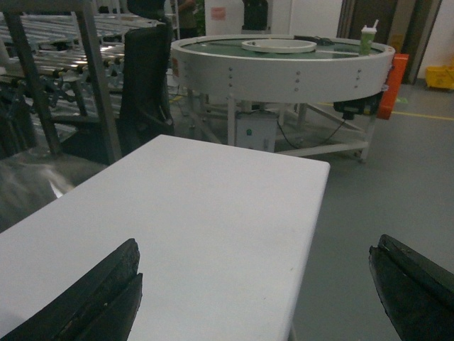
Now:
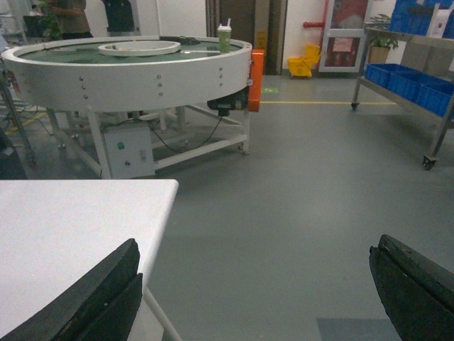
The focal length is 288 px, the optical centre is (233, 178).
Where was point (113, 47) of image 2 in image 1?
[253, 43]
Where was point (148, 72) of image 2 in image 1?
[290, 67]
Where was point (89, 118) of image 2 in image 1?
[228, 104]
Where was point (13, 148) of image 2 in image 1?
[171, 120]
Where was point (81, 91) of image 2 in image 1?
[227, 79]
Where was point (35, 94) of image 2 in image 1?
[190, 78]
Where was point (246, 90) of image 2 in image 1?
[379, 96]
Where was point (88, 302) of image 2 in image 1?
on the gripper
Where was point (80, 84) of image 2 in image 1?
[228, 73]
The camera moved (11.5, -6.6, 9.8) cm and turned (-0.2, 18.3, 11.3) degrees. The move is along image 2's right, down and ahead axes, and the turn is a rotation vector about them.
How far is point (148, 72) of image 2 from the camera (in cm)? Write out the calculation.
In image 1: (290, 67)
Lens distortion: small
With the camera's turn undone = (290, 67) rotated by (0.2, -18.3, -11.3) degrees = (175, 66)
Disparity in x = 175 - 148 = 27 px
Pixels from centre = 175 - 233 = -58 px
Depth = (focal length * move right - pixels from centre * move ahead) / disparity = (288 * 11.5 - (-58) * 9.8) / 27 = (3312 - (-568.4)) / 27 = 3880.4 / 27 = 143.7 cm
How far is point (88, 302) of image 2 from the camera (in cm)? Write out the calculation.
In image 1: it moves with the camera, so can't triangulate
Depth ~ 7.0 cm
